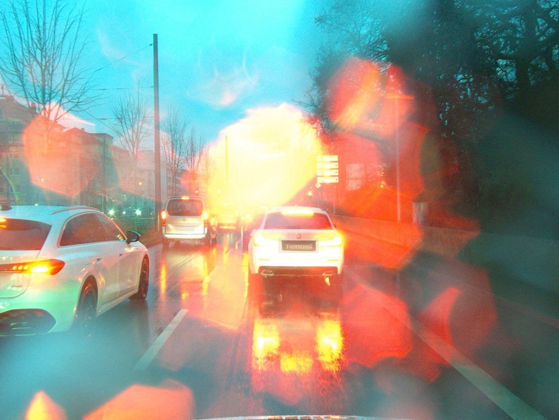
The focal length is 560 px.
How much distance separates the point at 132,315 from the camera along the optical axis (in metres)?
7.87

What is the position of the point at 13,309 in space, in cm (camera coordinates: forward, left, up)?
(505, 237, -84)

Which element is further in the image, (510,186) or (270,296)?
(510,186)

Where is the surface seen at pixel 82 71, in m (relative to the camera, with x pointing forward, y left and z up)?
(14.90, 5.20, 3.46)

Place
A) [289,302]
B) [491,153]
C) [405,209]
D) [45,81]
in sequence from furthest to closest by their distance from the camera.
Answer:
[405,209] > [491,153] > [45,81] > [289,302]

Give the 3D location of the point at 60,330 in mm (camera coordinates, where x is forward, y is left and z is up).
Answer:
(5354, 2071, -1087)

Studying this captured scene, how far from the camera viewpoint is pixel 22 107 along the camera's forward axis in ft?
48.3

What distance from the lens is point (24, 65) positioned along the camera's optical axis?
1485 cm

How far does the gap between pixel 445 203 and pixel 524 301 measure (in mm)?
10724

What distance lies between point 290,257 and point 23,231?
212 inches

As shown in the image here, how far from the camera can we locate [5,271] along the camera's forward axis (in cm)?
510

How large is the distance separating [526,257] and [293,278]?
4401mm

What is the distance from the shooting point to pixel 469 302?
44.3 feet

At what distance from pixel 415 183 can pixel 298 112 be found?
917 inches

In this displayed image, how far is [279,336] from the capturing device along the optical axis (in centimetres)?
989

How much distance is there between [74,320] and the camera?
5342 millimetres

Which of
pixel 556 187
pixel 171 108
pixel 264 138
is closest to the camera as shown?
pixel 556 187

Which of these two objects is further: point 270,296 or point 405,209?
point 405,209

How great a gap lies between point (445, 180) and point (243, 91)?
95.7ft

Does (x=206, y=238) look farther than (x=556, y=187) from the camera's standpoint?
Yes

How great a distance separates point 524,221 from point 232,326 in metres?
7.30

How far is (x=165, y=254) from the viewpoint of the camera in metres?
20.2

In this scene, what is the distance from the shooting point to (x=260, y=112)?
46.3 meters
